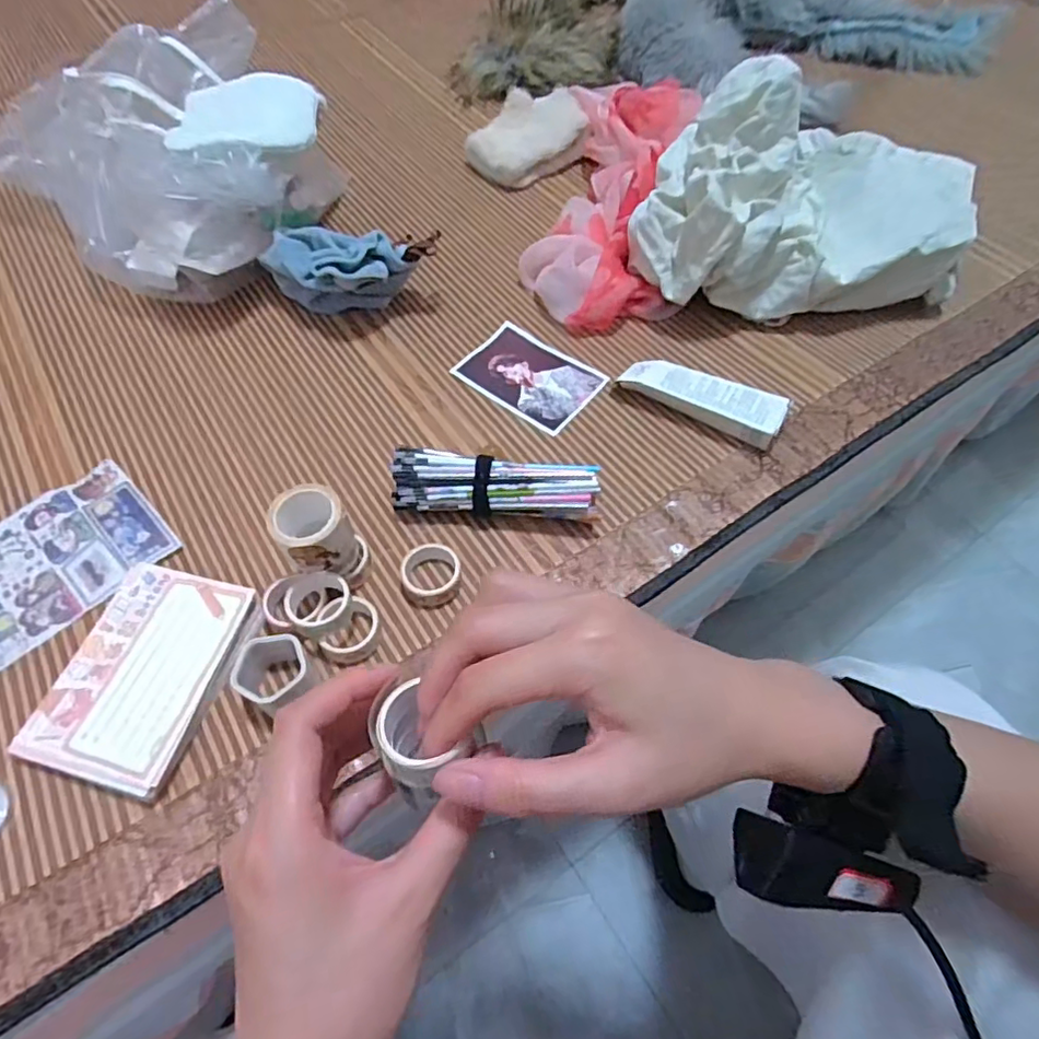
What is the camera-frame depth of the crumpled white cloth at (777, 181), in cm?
51.2
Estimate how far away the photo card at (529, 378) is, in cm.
49.6
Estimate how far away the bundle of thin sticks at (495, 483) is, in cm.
41.5
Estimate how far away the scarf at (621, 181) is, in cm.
60.2
